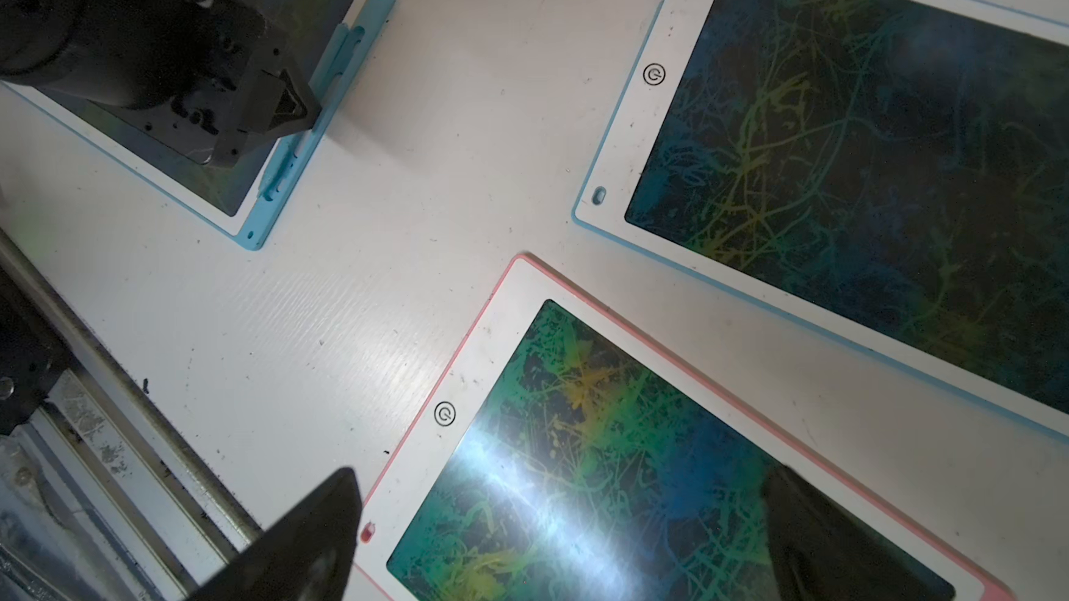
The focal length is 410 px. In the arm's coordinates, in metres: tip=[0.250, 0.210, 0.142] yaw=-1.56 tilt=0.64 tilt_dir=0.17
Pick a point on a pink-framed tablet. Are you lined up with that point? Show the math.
Pink-framed tablet: at (565, 505)
Going straight down, the gripper lands at: (581, 408)
Error right in the picture: about -0.009 m
Error up in the picture: about -0.046 m
Picture right, in the arm's axes = (cos(yaw), sin(yaw)) = (cos(-1.56), sin(-1.56)) = (0.011, -1.000)
Picture up, in the arm's axes = (-sin(yaw), cos(yaw)) = (1.000, 0.011)
Move = error right * picture right + error up * picture up = -0.009 * (0.011, -1.000) + (-0.046) * (1.000, 0.011) = (-0.046, 0.008) m
Goal = tip + move = (0.250, 0.210) + (-0.046, 0.008) = (0.204, 0.218) m
Distance to move = sqrt((-0.046)^2 + 0.008^2) = 0.047 m
Lined up (within 0.02 m)? 0.047 >= 0.02, so no
